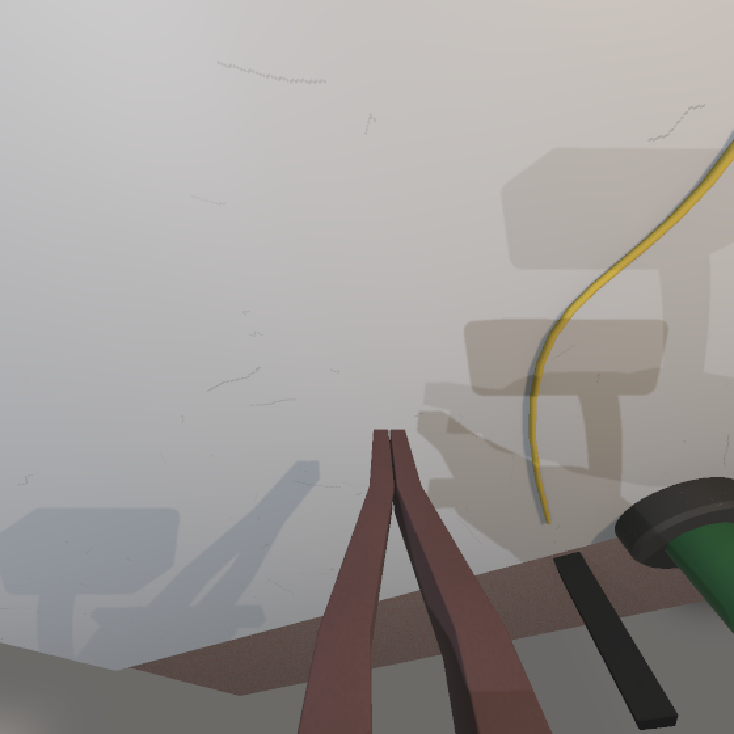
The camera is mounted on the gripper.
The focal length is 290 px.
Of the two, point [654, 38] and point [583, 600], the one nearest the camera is point [654, 38].
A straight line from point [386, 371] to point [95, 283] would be 12.6 cm long.
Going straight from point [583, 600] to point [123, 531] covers 282.7 cm.
